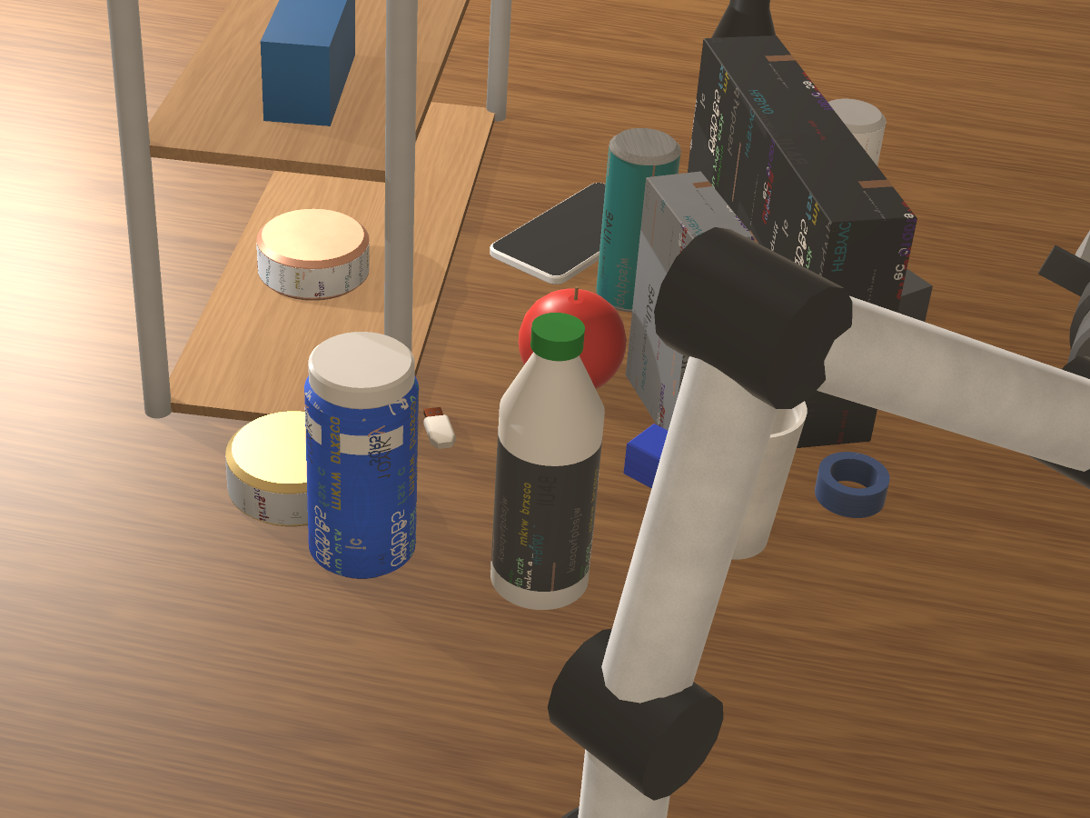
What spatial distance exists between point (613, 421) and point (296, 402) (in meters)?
0.221

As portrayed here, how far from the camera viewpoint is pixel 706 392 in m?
0.729

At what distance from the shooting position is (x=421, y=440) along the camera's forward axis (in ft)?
3.948

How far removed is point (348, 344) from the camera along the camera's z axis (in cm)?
103.3

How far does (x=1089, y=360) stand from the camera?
2.791 ft

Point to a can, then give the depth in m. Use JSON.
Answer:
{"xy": [626, 207], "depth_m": 1.295}

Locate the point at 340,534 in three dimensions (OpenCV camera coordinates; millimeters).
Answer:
(-123, 76, 1059)

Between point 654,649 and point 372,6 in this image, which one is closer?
point 654,649

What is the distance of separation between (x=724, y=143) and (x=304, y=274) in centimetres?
32.7

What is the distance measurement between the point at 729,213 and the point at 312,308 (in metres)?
0.341

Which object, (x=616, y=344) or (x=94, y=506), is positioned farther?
(x=616, y=344)

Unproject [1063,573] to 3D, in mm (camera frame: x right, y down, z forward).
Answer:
(333, 105, 1130)

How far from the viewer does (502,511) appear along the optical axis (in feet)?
3.427

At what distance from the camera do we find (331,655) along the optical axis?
1.030 metres

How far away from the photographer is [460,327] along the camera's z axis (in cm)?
131.9

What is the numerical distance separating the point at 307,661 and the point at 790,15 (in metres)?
1.054

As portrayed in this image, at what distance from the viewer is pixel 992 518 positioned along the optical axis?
1171 millimetres
